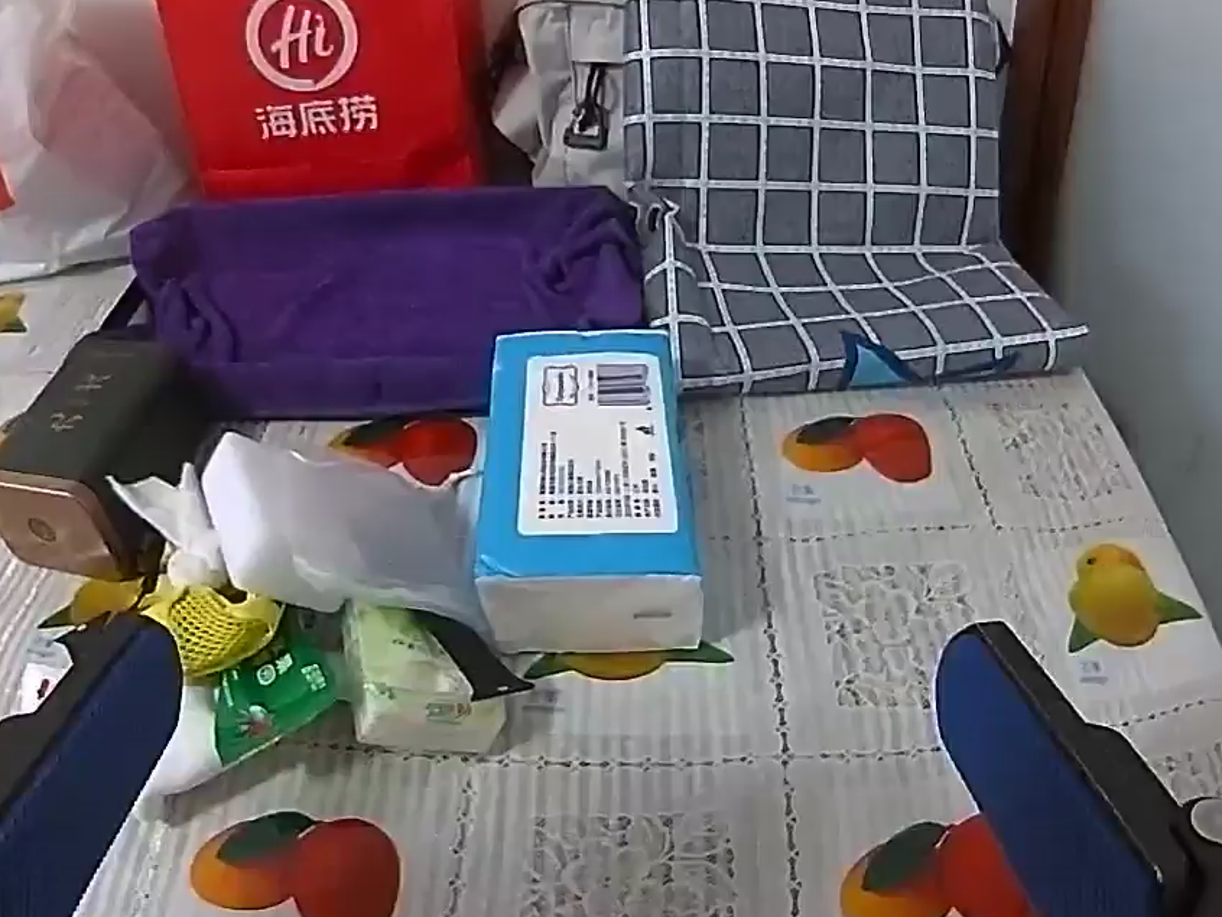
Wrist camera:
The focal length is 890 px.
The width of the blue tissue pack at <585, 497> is 88 mm.
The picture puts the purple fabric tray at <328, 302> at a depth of 585 mm.
